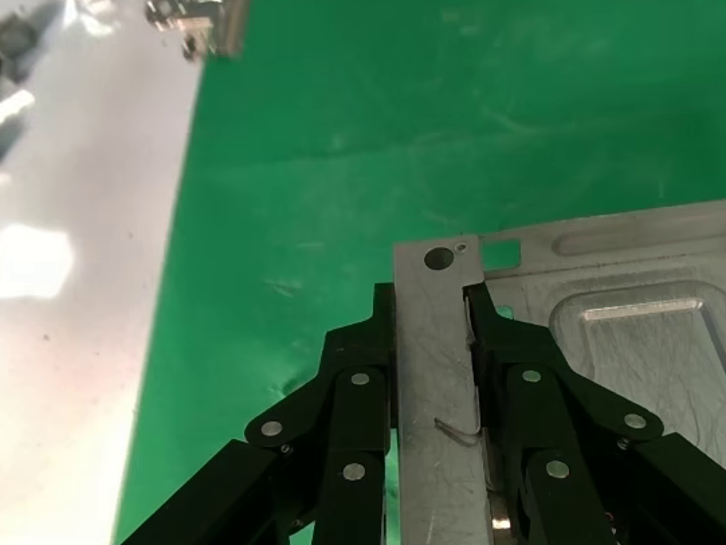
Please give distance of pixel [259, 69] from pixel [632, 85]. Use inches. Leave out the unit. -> 7.3
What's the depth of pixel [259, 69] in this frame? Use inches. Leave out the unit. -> 12.3
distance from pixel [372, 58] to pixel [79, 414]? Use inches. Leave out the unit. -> 12.7
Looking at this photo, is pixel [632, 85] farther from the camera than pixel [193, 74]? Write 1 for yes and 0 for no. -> 0
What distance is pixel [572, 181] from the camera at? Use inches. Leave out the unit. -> 9.2
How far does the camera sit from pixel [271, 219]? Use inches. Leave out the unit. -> 10.8
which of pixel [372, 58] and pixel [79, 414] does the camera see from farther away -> pixel [79, 414]
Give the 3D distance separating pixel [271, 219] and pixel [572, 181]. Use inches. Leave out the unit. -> 5.3
